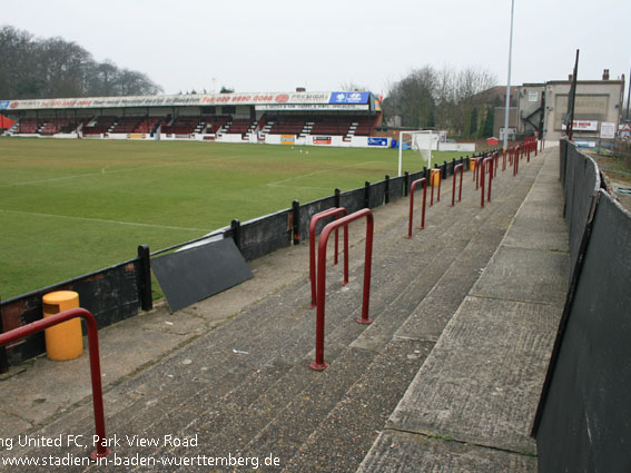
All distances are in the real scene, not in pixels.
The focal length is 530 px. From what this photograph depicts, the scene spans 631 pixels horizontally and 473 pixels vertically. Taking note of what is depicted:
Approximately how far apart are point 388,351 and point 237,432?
1.91 m

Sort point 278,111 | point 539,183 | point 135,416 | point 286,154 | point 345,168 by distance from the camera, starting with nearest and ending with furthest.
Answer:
1. point 135,416
2. point 539,183
3. point 345,168
4. point 286,154
5. point 278,111

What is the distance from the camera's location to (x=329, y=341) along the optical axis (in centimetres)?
591

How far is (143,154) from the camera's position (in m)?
39.2

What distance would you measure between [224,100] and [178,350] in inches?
2568

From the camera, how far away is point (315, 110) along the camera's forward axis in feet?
216

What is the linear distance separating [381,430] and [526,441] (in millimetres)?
1012

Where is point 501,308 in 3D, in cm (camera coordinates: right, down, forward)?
(212, 82, 607)

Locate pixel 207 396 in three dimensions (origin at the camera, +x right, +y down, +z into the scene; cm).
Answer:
(-96, 142, 469)

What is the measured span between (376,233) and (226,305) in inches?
208

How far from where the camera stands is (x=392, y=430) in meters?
3.77

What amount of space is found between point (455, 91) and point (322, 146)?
89.7 feet

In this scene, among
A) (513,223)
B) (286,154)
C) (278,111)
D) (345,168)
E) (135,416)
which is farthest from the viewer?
(278,111)

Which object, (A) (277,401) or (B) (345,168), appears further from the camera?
(B) (345,168)

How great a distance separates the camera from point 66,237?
11.8 meters

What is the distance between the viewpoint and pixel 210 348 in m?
5.81

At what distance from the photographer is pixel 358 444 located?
3851 mm

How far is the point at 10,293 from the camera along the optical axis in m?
7.93

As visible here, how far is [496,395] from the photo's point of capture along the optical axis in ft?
13.7

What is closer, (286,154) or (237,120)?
(286,154)

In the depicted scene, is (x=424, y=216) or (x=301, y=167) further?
(x=301, y=167)

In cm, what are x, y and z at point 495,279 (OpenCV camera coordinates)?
(244, 59, 721)

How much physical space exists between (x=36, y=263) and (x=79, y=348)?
4.65 m
